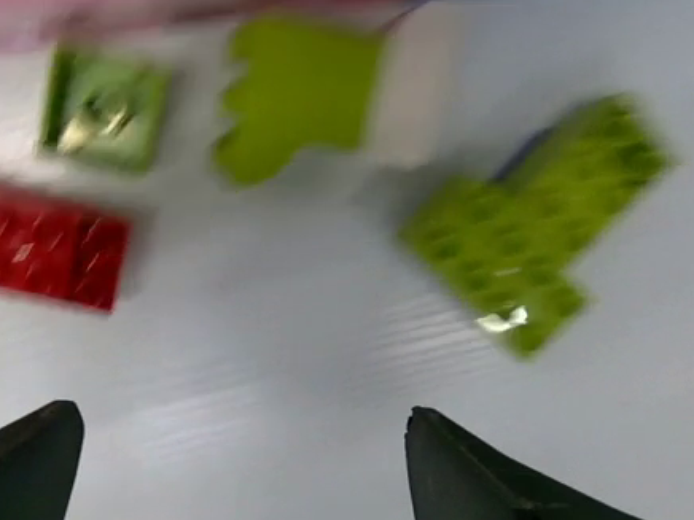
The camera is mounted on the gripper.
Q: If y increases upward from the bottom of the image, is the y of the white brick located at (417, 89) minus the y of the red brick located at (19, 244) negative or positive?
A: positive
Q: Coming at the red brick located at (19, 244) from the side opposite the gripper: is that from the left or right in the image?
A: left
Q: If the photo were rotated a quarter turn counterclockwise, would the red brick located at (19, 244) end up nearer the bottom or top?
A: bottom
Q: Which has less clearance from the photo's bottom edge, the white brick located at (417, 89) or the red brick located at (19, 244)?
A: the red brick
